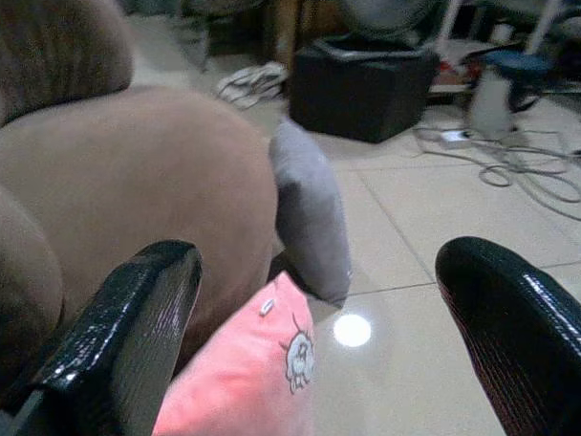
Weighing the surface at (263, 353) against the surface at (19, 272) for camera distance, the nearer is the surface at (19, 272).
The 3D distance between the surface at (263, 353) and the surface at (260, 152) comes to 41cm.
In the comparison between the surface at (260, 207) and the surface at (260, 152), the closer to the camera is the surface at (260, 207).
